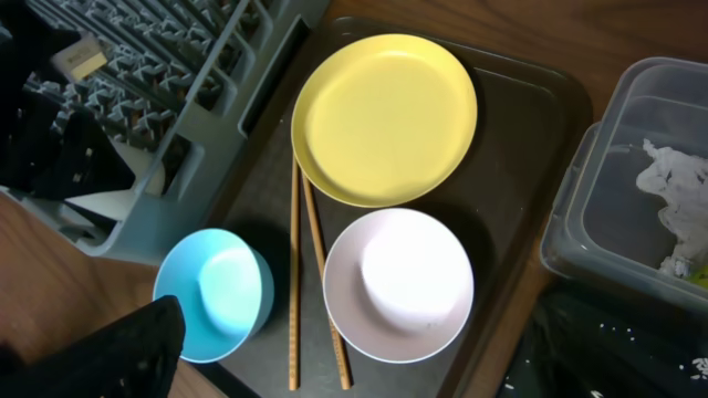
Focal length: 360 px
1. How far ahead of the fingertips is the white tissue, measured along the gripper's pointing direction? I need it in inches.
Approx. 7.2 inches.
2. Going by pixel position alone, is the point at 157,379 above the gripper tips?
No.
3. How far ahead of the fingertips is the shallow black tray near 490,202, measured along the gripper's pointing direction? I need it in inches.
Approx. 8.7 inches.
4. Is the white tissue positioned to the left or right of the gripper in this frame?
Right.
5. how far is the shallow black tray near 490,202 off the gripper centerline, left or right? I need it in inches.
4.9 inches right.
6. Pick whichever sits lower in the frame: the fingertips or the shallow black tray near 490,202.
The fingertips.
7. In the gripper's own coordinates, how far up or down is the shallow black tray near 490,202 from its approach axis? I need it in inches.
2.6 inches down.
